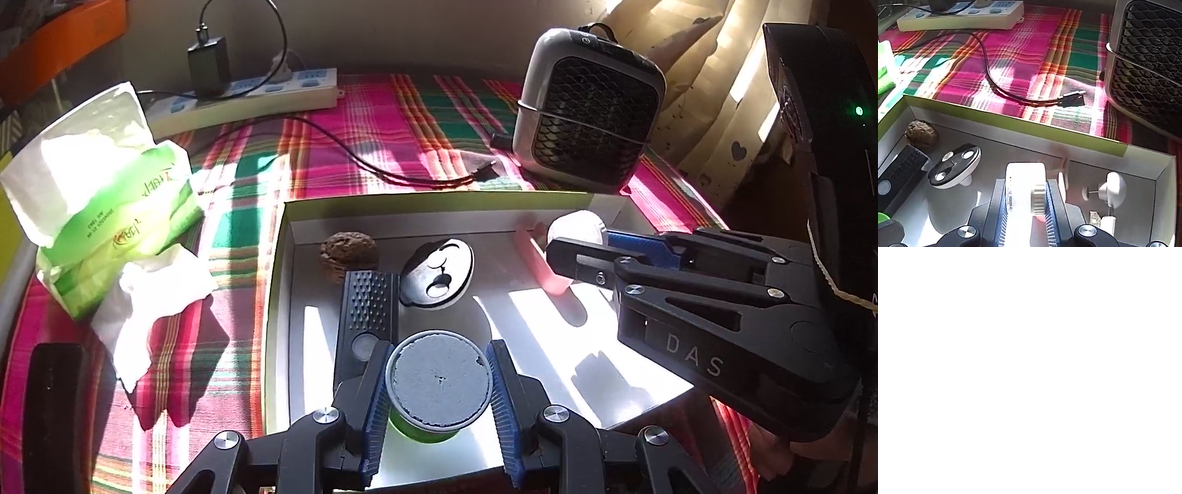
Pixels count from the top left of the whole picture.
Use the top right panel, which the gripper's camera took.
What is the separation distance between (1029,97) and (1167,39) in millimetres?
144

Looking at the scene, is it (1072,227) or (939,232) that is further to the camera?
(939,232)

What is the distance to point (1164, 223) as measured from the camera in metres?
0.12

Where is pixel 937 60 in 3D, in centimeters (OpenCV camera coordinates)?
(-12.9, -8.9, 30.1)

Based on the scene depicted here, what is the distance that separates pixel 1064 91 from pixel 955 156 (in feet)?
0.43

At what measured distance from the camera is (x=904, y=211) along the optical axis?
15.8 cm

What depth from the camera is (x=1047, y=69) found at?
0.893 feet

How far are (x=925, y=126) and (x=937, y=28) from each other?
27.7cm

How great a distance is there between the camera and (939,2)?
0.36m

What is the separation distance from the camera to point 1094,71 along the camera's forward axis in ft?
0.88

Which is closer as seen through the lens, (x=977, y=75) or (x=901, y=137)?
(x=901, y=137)

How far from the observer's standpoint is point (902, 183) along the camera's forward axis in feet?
0.50

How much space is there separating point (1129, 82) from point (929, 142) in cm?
17.3

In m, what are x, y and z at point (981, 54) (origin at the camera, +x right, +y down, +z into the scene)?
(-0.065, -0.094, 0.303)

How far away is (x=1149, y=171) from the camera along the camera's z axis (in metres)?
0.16

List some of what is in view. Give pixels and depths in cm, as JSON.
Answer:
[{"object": "box", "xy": [1150, 155], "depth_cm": 14.9}, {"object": "small white bottle", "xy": [1025, 188], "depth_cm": 10.7}]

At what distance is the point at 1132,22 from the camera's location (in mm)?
151
